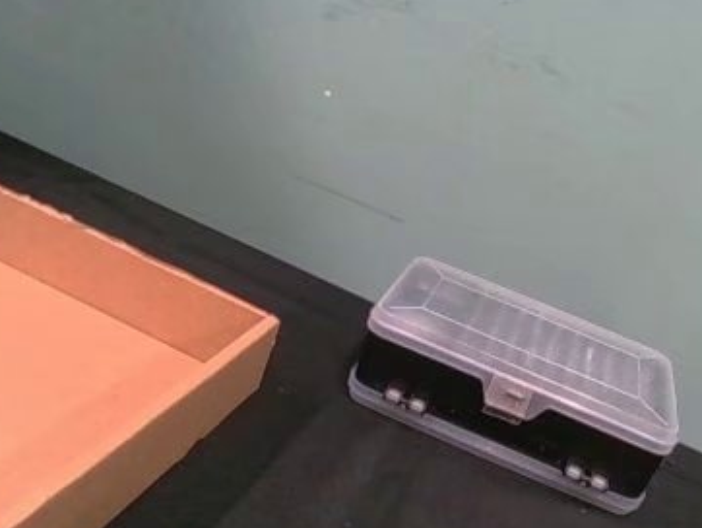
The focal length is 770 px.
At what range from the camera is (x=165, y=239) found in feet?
1.56

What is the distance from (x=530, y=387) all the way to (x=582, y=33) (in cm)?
39.2

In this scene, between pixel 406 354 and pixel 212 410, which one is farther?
pixel 406 354

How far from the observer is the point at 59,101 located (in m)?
0.87

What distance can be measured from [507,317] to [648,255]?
320mm

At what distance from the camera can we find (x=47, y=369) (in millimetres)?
337

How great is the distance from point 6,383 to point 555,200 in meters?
0.50

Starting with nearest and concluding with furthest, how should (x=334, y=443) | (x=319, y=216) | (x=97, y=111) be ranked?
(x=334, y=443), (x=319, y=216), (x=97, y=111)

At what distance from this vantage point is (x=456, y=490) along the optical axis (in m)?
0.34

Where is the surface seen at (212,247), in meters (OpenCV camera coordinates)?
(-0.085, -0.010, 0.480)

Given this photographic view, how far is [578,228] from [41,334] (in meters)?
0.48

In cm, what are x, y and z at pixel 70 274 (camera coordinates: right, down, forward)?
(-13.8, 0.6, 38.7)

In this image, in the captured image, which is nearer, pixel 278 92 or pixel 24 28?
pixel 278 92

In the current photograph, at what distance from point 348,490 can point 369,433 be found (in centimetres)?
4.2

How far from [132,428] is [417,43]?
0.52m

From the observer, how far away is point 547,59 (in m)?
0.65

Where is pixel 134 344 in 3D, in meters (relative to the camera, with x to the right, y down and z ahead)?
(-0.103, 0.039, 0.371)

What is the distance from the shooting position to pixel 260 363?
354mm

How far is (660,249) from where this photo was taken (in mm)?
655

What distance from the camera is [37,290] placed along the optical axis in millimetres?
387

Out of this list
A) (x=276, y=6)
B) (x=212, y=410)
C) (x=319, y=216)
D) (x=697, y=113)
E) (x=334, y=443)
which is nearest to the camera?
(x=212, y=410)

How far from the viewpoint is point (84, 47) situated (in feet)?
2.74
